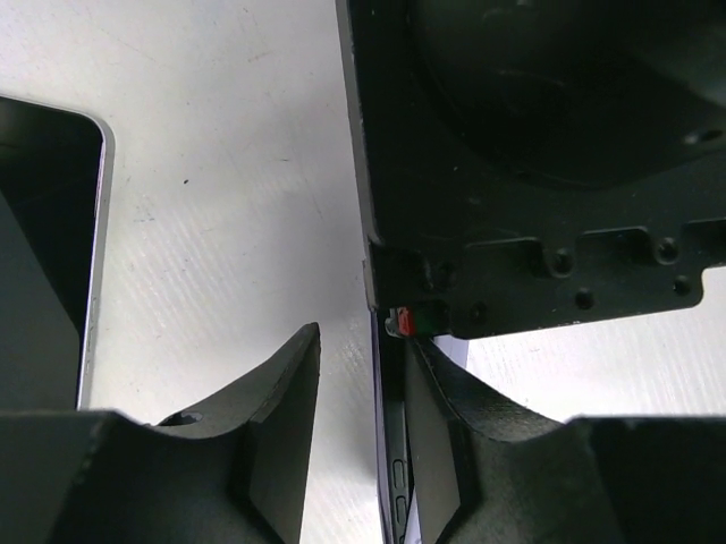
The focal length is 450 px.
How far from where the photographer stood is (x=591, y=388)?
201mm

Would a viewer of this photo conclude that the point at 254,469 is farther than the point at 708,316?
No

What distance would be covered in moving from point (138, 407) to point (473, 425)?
0.194 m

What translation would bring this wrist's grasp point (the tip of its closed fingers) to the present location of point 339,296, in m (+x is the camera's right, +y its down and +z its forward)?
(-0.009, -0.010, 0.043)

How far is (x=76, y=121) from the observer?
17.0 cm

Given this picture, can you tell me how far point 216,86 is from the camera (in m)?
0.170

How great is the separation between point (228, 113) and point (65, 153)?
2.62 inches

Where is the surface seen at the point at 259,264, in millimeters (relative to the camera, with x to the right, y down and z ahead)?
(-45, -6, 189)

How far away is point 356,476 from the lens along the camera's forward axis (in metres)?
0.218

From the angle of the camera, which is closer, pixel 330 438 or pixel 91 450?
pixel 91 450

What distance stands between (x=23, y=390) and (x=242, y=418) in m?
0.189

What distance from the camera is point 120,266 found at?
19.0 cm

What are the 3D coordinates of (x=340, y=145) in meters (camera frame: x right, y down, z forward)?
(-0.010, -0.053, 0.175)

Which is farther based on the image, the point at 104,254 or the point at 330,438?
the point at 330,438

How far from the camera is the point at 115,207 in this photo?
0.183 metres

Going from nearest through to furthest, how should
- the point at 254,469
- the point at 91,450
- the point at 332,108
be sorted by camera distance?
the point at 91,450
the point at 254,469
the point at 332,108

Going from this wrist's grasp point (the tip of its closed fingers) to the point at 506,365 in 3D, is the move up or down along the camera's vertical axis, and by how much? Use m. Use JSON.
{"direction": "down", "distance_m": 0.022}

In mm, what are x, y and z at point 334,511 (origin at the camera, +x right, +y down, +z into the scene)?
(-16, 118, 224)

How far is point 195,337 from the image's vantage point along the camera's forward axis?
19.9 centimetres

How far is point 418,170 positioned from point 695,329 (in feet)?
0.587

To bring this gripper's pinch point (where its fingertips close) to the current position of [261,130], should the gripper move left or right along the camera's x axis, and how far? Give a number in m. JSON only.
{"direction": "left", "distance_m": 0.039}

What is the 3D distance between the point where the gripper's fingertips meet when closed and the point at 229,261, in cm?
7.3

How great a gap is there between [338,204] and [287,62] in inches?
2.22

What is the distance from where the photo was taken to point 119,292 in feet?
0.635

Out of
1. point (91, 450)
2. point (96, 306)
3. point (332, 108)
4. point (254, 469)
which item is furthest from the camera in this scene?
point (96, 306)

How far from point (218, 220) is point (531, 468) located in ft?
0.546

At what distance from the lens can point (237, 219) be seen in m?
0.184
